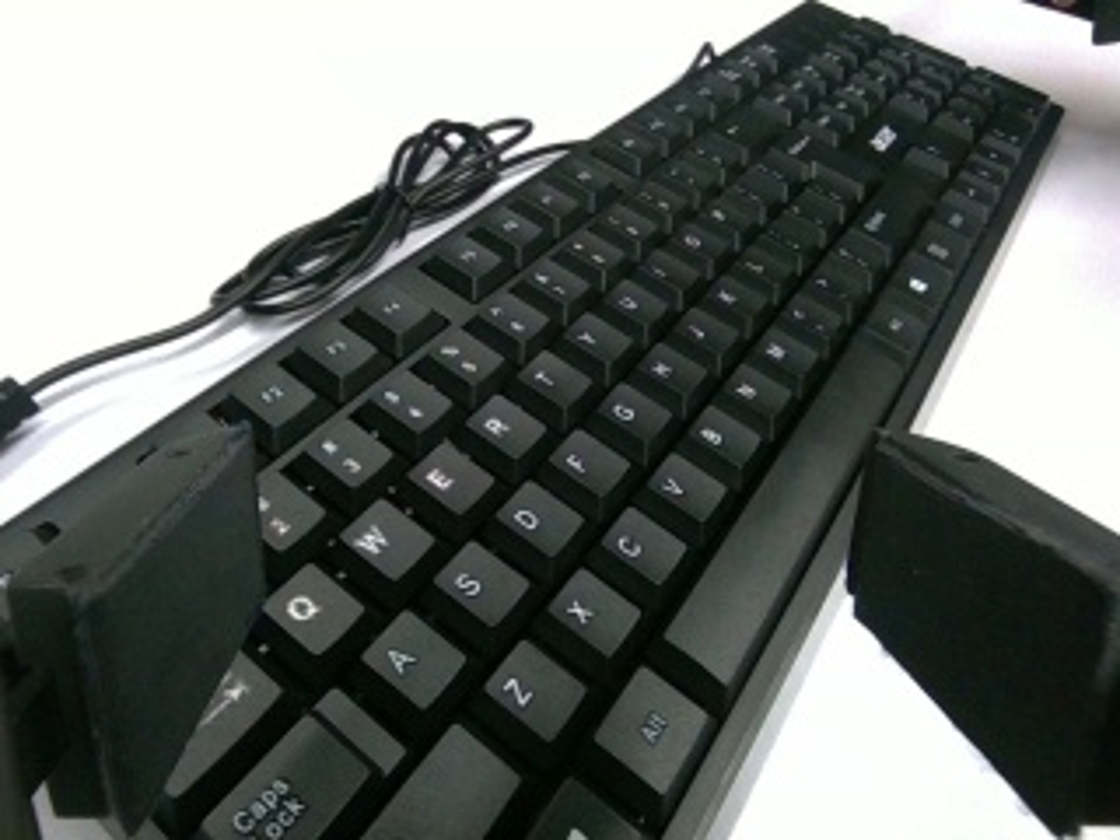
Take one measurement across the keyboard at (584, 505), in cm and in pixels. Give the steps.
True span ~ 14.1 cm
Endpoints: (414, 252), (754, 758)
Apparent span = sqrt((754 - 414)**2 + (758 - 252)**2) = 610 px
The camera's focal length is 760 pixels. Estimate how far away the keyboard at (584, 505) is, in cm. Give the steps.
Distance = focal length * true span / apparent span = 760 * 14.1 / 610 = 17.6 cm
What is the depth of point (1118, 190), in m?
0.321
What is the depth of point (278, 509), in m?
0.144
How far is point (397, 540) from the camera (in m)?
0.144
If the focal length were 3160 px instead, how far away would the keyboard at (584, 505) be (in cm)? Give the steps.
Distance = focal length * true span / apparent span = 3160 * 14.1 / 610 = 73.0 cm
